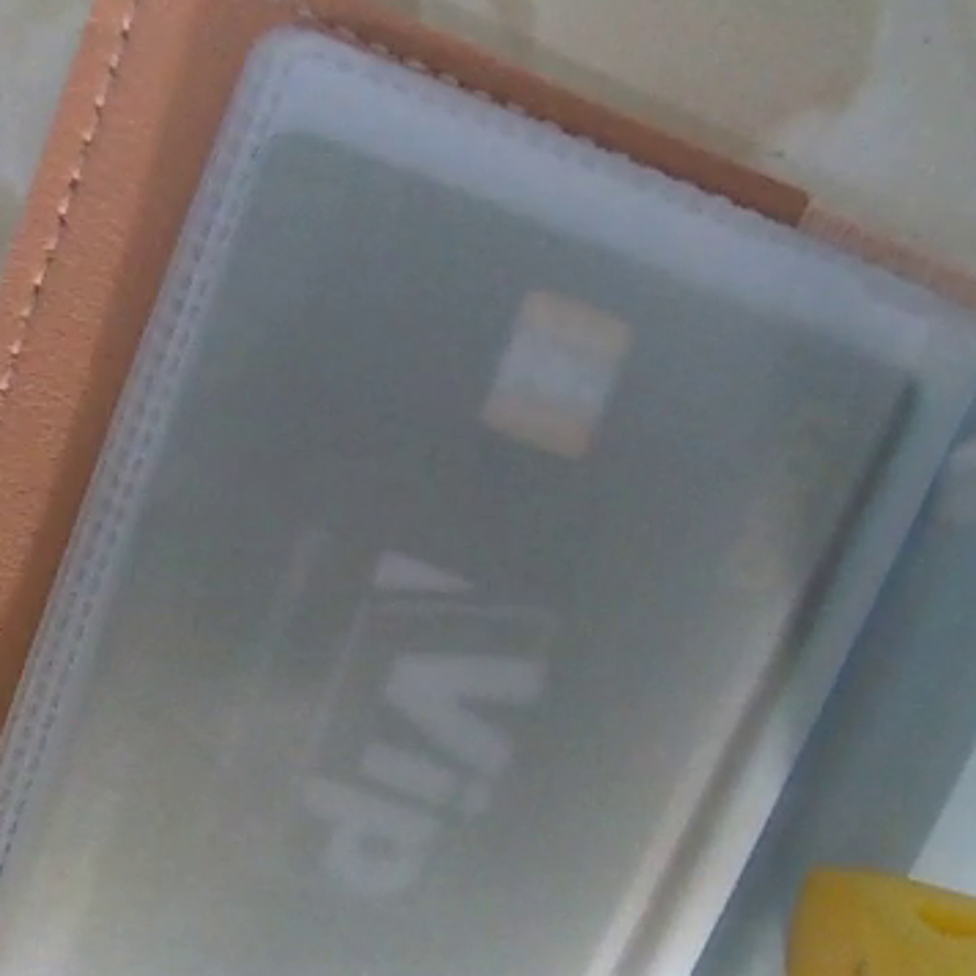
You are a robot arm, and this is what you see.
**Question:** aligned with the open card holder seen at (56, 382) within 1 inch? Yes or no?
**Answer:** No.

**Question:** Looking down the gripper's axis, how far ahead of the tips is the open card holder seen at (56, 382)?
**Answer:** The open card holder seen at (56, 382): 18 millimeters.

